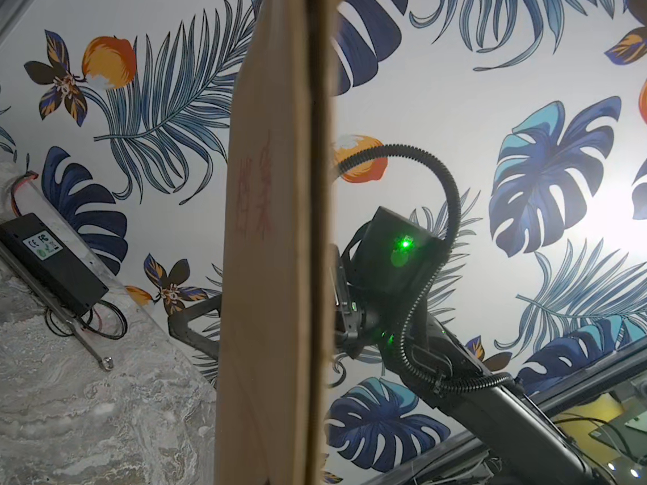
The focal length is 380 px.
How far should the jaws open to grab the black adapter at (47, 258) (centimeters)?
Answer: 6.1 centimeters
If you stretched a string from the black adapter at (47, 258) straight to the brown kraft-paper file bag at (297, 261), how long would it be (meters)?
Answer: 0.523 meters
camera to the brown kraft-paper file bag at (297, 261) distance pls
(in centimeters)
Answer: 7.2 centimeters
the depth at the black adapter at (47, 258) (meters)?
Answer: 0.497 meters
